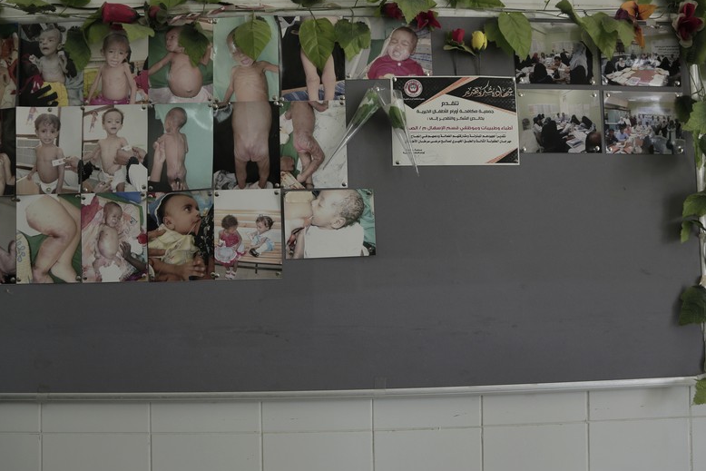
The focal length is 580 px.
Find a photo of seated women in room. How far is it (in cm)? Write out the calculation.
Location: (560, 122)
Edges: (518, 116), (602, 126)
Span in the image = sqrt((602 - 518)**2 + (126 - 116)**2) = 85 px
Physical span ~ 20.0 cm
Depth = focal length * physical span / span in the image = 580 * 20.0 / 85 = 136.5 cm
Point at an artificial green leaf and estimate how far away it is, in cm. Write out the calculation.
Location: (317, 41)
Edges: (314, 19), (320, 70)
Span in the image = sqrt((320 - 314)**2 + (70 - 19)**2) = 51 px
Physical span ~ 11.8 cm
Depth = focal length * physical span / span in the image = 580 * 11.8 / 51 = 134.2 cm
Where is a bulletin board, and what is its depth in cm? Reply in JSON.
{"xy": [391, 307], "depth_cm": 136.1}
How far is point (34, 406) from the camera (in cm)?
137.2
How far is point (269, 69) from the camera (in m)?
1.367
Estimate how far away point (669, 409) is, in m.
1.416
